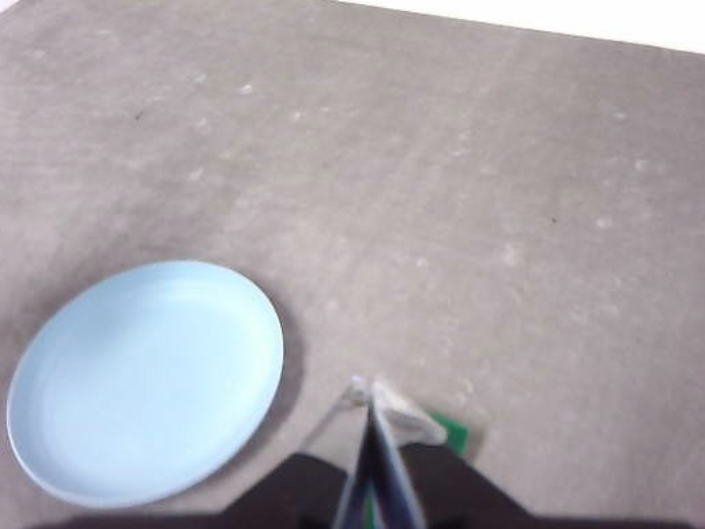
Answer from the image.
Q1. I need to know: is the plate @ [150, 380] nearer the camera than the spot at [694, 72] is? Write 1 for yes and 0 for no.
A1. 1

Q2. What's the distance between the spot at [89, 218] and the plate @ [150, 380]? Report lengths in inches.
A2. 8.0 in.

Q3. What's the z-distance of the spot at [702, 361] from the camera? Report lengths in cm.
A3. 43.0 cm.

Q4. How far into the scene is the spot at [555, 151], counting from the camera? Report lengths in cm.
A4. 58.1 cm.

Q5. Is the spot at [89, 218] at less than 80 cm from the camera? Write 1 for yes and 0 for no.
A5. 1

